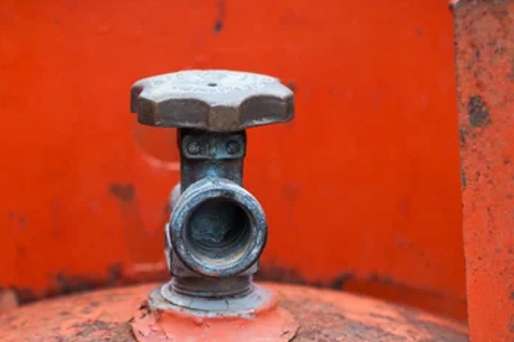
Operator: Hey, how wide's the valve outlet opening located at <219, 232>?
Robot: 2.2cm
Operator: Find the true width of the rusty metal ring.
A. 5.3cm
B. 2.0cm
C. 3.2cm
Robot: C
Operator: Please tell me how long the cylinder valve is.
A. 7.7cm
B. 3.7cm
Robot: A
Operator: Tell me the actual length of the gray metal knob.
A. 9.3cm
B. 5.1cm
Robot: B
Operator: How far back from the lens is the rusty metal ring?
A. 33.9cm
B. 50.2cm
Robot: B
